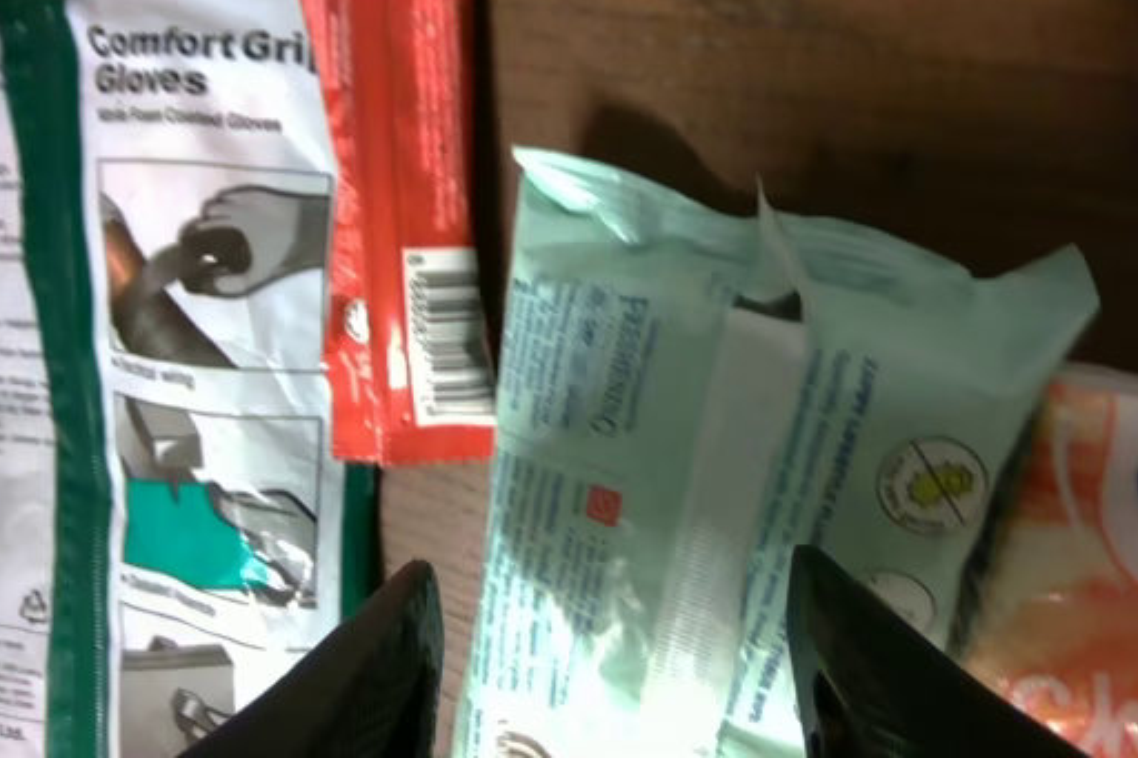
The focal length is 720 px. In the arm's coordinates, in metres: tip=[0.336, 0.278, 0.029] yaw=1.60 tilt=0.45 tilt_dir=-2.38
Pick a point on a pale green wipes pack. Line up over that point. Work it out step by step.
Pale green wipes pack: pixel (774, 376)
Where the gripper would land: (619, 587)
Offset right in the picture: about 0.022 m
Offset up in the picture: about 0.032 m
Picture right, in the arm's axes = (cos(yaw), sin(yaw)) = (cos(1.60), sin(1.60)) = (-0.029, 1.000)
Picture up, in the arm's axes = (-sin(yaw), cos(yaw)) = (-1.000, -0.029)
Move = offset right * picture right + offset up * picture up = 0.022 * (-0.029, 1.000) + 0.032 * (-1.000, -0.029) = (-0.033, 0.021) m
New position = tip + move = (0.336, 0.278) + (-0.033, 0.021) = (0.303, 0.299) m
Length of the move = sqrt((-0.033)^2 + 0.021^2) = 0.039 m
Lined up before the move (within 0.02 m)? 0.039 >= 0.02, so no
